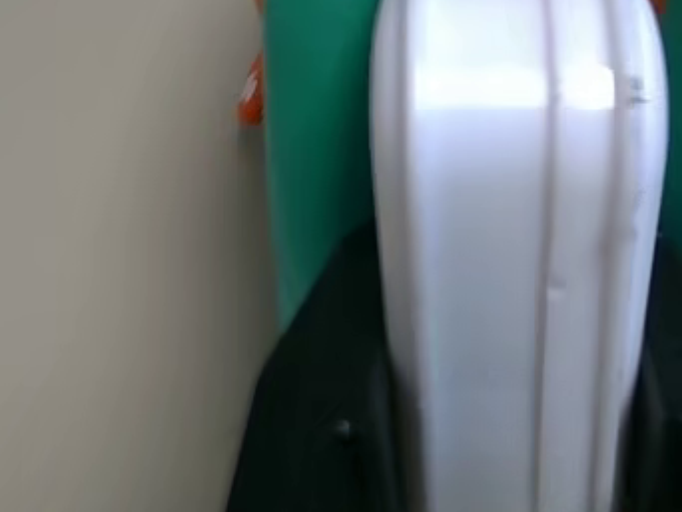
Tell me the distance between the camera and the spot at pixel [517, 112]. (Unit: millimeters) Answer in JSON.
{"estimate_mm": 72}
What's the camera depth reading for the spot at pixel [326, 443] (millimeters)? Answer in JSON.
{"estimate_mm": 76}
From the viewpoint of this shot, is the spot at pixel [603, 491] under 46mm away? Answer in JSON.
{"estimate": false}
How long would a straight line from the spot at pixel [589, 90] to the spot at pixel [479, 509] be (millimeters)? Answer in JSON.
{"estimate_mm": 53}
